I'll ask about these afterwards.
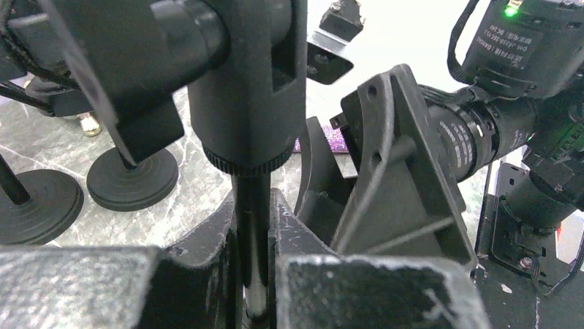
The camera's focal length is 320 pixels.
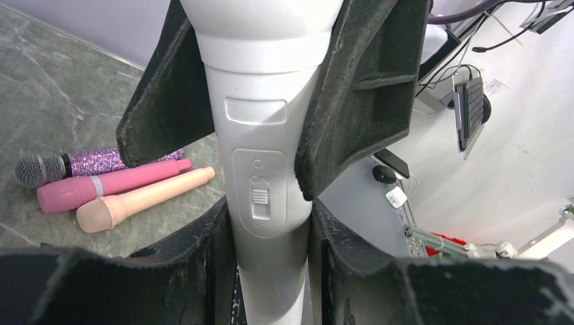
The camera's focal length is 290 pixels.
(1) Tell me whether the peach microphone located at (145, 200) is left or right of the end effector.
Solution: left
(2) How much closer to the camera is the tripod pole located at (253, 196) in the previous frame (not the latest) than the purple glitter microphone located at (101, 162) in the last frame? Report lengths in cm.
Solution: 35.5 centimeters
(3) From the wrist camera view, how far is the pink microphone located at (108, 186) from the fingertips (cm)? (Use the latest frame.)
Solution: 38.8 centimeters
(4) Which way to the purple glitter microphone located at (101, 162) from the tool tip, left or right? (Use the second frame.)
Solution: left
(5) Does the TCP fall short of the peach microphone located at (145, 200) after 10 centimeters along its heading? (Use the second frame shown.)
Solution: yes
